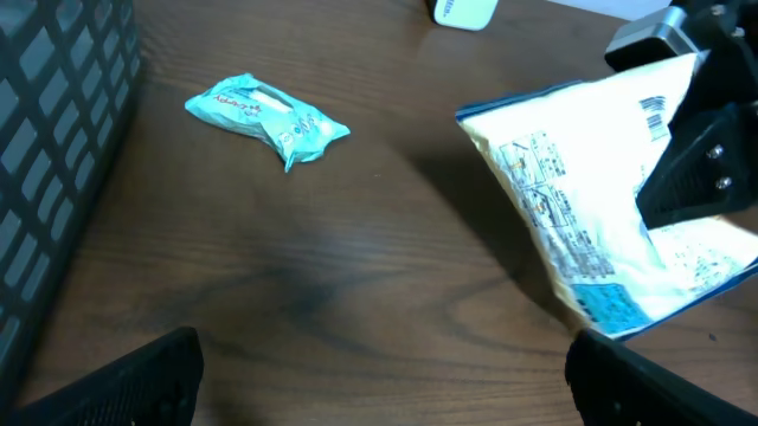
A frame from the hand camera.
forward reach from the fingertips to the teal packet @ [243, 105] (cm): 27
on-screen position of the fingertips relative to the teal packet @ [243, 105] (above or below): below
